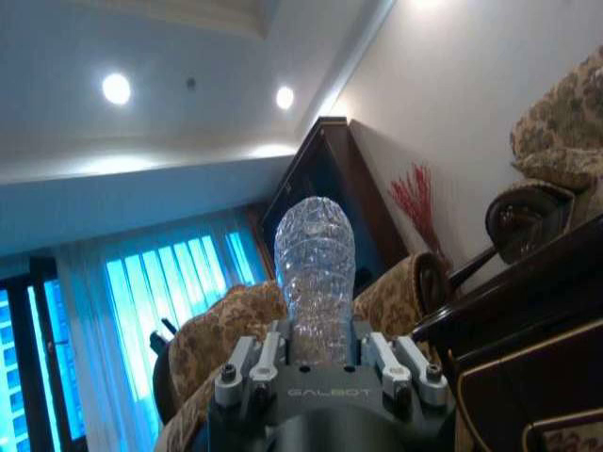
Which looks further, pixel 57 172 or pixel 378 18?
pixel 378 18

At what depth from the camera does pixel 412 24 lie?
2672mm

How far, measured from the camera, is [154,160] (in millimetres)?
2822

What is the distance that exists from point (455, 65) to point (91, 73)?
108.85 inches

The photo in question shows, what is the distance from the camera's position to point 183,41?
232.5cm

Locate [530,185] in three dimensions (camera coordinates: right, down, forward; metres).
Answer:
(1.088, -0.161, 1.452)

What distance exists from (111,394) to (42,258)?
1.224 m

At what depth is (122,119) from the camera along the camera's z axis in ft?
8.443

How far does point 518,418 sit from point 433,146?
237.8 centimetres

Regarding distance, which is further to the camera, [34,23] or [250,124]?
[250,124]

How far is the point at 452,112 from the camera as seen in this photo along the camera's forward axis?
2.501 meters

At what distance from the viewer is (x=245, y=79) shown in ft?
9.444

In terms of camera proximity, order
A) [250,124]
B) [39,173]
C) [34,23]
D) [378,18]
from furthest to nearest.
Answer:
[250,124] → [378,18] → [39,173] → [34,23]

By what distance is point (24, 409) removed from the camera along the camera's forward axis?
2575 mm

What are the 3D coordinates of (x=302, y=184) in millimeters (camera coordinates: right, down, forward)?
(-17, -378, 3356)

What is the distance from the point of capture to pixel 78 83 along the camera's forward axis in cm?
218.9

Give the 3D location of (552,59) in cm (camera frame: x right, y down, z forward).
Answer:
(163.7, -84.0, 199.8)

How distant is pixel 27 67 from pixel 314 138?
220.8 cm

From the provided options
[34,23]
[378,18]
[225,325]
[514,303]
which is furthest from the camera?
[378,18]

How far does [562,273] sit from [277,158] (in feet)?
11.037

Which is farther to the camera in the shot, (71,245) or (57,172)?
(71,245)

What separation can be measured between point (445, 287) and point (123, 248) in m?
3.234

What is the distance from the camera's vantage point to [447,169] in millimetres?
2594
